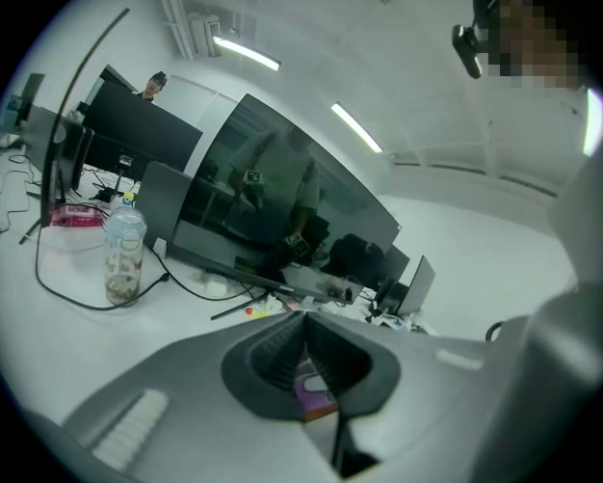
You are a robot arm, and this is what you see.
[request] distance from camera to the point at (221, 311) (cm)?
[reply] 32.7 cm
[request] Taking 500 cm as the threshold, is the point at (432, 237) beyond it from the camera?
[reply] No
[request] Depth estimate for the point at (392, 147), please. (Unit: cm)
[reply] 268.5 cm
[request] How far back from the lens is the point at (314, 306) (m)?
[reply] 0.597 m
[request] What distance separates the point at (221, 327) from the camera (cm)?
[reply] 28.7 cm
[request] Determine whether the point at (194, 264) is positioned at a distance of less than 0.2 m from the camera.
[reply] No
